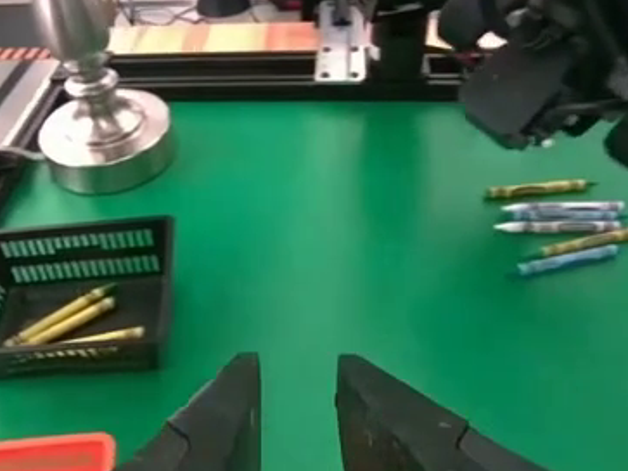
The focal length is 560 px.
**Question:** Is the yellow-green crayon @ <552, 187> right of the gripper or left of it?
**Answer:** Right, as far as I can tell.

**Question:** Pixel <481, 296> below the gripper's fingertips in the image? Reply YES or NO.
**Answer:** NO.

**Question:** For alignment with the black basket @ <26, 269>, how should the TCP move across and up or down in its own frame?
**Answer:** Shift 18.4 centimetres left and 8.5 centimetres down.

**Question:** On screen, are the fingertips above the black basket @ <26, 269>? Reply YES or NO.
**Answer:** NO.

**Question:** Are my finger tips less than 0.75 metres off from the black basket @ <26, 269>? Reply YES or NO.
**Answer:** YES

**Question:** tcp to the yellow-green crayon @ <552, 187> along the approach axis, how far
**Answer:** Approx. 37.0 centimetres.

